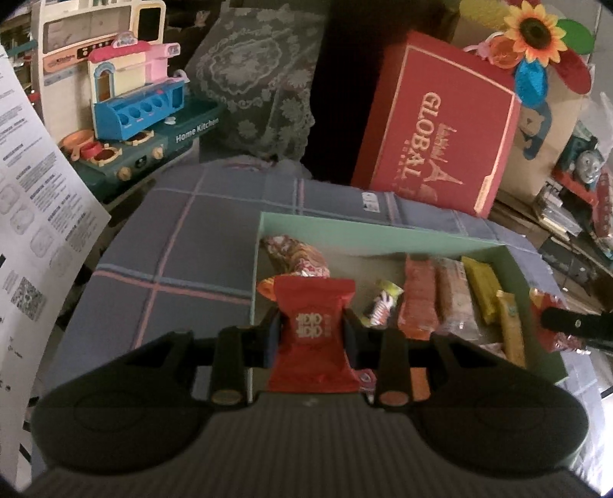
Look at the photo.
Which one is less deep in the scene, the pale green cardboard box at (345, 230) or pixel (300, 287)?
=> Pixel (300, 287) is closer.
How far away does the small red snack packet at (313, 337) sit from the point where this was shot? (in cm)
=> I'd say 13.2 cm.
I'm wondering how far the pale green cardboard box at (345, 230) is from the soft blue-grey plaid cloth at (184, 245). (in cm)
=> I'd say 19.7 cm.
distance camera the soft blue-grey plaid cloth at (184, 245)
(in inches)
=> Maybe 12.9 in.
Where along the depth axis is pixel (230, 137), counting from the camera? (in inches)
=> Looks like 36.2 in.
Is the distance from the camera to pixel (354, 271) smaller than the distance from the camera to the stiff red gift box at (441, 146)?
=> Yes
